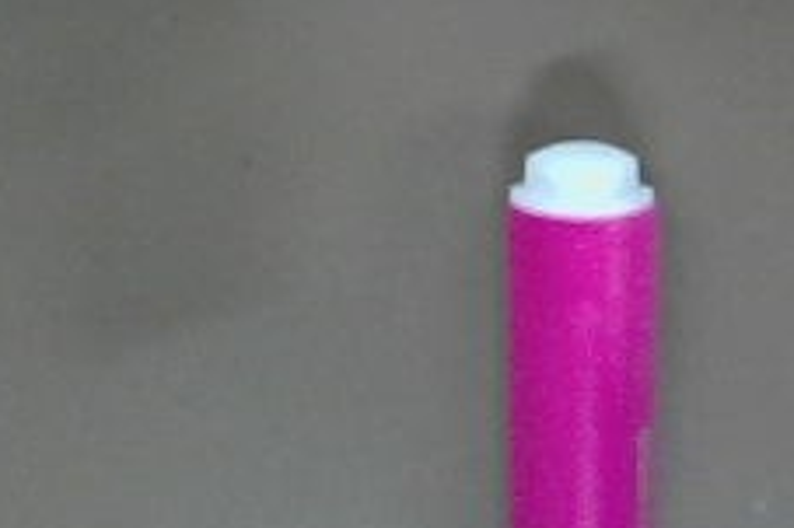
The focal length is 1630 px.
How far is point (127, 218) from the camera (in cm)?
17.8
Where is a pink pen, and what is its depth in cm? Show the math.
Location: (578, 225)
Edges: (512, 514), (645, 514)
Apparent span = 645 - 512 = 133 px
Actual span ~ 1.4 cm
Distance from the camera = focal length * actual span / apparent span = 1630 * 1.4 / 133 = 17.2 cm
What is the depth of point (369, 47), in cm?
17.6
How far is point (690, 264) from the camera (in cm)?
17.8
